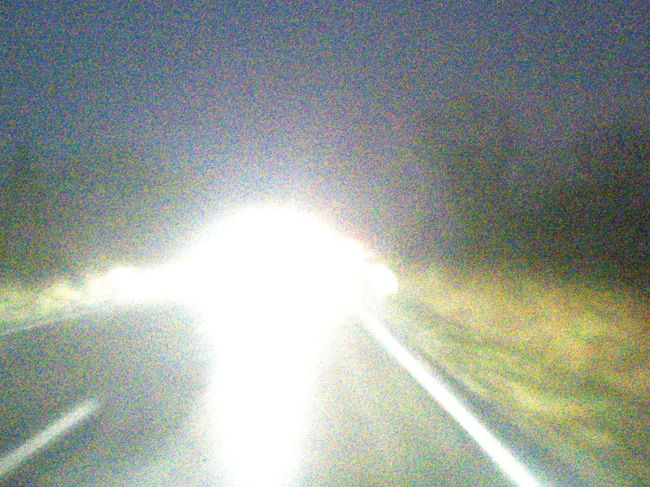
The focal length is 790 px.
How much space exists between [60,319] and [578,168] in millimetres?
13049

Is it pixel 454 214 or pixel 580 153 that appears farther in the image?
pixel 454 214

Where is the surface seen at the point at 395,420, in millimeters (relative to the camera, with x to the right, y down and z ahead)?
(663, 1593, 7396)

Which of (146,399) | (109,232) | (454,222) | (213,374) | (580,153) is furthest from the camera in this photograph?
(109,232)

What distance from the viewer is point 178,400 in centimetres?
828

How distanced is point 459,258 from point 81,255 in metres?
15.6

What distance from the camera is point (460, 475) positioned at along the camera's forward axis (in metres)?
5.62

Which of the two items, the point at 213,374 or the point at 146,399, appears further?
the point at 213,374

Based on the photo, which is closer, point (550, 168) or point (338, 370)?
point (338, 370)

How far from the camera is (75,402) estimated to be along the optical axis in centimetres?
788

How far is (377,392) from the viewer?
356 inches

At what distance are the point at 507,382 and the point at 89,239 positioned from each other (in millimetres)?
29040

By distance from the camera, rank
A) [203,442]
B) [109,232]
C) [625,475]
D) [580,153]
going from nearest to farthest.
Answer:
[625,475] < [203,442] < [580,153] < [109,232]

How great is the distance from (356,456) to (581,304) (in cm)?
1029

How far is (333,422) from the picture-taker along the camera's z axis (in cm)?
727

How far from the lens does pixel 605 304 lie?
45.6ft

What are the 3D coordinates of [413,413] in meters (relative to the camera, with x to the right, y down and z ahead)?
(0.87, 1.60, 7.75)

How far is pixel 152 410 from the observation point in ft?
25.8

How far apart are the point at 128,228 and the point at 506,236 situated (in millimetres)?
32709

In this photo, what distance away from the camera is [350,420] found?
7.35 meters

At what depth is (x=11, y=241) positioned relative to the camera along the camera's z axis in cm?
2625

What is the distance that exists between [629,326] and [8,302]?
60.2 feet

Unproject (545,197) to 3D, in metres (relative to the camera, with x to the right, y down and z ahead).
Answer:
(5.35, -1.06, 19.13)
